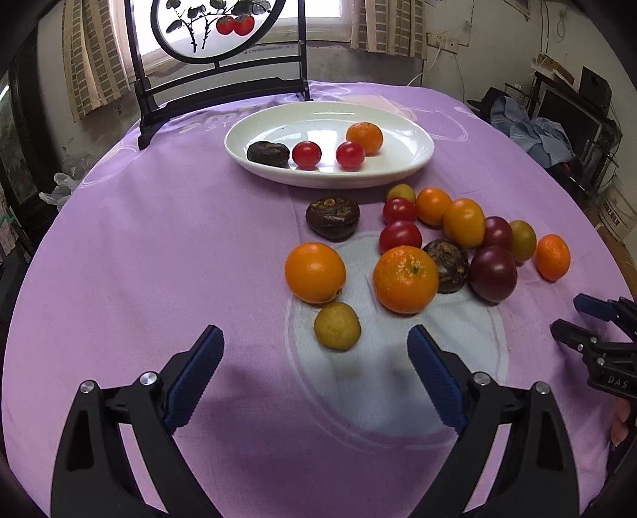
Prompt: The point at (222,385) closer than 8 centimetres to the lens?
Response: No

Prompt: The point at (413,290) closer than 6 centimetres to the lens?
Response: No

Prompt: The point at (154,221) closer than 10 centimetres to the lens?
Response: No

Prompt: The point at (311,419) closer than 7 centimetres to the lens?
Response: No

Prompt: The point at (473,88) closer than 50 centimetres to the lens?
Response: No

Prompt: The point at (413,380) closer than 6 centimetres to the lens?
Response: No

